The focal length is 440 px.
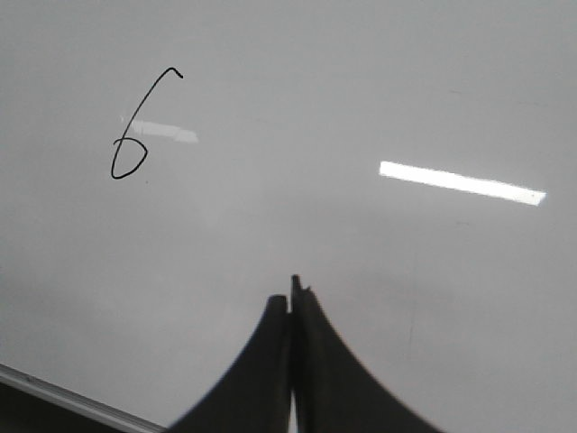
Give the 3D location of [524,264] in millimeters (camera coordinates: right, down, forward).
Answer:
(178, 44, 334)

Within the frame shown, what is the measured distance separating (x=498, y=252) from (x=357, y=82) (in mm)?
173

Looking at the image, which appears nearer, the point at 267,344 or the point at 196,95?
the point at 267,344

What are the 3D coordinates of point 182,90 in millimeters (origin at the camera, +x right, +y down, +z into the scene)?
(-95, -107, 412)

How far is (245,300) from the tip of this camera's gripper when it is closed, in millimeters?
285

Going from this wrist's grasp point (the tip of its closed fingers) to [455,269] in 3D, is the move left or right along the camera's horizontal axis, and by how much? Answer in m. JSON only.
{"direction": "right", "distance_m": 0.129}

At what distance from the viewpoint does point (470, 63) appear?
344 mm

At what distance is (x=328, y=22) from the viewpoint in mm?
374

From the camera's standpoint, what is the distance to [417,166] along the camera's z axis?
355 millimetres

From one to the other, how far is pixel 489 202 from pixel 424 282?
7.9cm

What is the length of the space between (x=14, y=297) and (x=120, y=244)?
14.0cm

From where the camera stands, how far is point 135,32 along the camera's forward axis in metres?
0.425

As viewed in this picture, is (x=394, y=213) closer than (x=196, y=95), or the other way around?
(x=394, y=213)

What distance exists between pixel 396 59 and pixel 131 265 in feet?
0.990

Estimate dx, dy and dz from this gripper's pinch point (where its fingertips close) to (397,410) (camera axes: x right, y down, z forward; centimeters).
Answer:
(1.3, -0.2, -5.1)

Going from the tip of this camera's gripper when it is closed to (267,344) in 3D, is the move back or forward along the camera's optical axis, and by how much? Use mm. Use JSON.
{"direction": "back", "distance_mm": 30}

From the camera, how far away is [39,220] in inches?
17.97

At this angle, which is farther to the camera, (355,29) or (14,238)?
(14,238)

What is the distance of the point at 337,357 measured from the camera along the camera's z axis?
0.082 m

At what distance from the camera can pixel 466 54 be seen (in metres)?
0.345

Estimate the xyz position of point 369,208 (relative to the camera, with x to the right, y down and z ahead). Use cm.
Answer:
(6.9, 0.2, 36.5)

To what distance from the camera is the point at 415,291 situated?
0.355 metres

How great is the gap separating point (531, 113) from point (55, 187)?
434mm

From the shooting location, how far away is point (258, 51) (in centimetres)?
39.1

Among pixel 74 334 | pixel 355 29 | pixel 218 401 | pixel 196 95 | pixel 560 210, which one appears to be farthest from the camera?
pixel 74 334

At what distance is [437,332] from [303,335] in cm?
29.3

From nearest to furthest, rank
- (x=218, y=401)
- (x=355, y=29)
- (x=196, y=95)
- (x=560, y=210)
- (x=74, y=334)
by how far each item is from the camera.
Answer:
1. (x=218, y=401)
2. (x=560, y=210)
3. (x=355, y=29)
4. (x=196, y=95)
5. (x=74, y=334)
